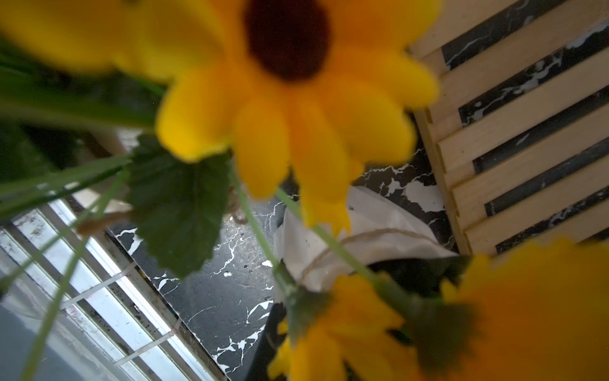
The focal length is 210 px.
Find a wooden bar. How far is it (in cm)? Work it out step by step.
Position in the image: (464, 148)
Edge pixels: (519, 97), (535, 125)
Apparent size = √((535 - 519)² + (125 - 97)²) = 32 px
True size ≈ 2.0 cm
Distance from the camera = focal length × true size / apparent size = 210 × 2.0 / 32 = 13.1 cm
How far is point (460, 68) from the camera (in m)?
0.118
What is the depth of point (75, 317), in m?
0.170
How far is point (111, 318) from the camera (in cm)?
17.4
